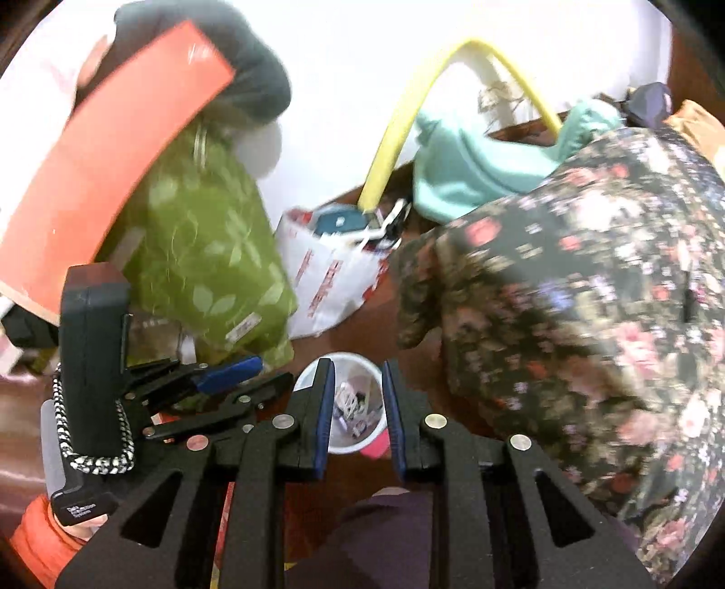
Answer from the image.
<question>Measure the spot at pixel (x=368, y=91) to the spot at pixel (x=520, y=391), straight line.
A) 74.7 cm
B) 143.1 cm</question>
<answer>A) 74.7 cm</answer>
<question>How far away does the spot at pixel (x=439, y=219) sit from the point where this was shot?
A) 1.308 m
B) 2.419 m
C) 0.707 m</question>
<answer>C) 0.707 m</answer>
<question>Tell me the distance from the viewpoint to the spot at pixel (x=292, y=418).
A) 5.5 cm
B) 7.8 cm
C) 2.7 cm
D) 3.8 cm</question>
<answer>B) 7.8 cm</answer>
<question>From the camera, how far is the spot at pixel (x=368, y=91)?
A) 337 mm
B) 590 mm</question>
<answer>B) 590 mm</answer>
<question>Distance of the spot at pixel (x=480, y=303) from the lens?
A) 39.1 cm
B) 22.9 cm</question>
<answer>B) 22.9 cm</answer>
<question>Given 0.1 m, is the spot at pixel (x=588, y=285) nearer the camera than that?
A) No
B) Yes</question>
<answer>A) No</answer>
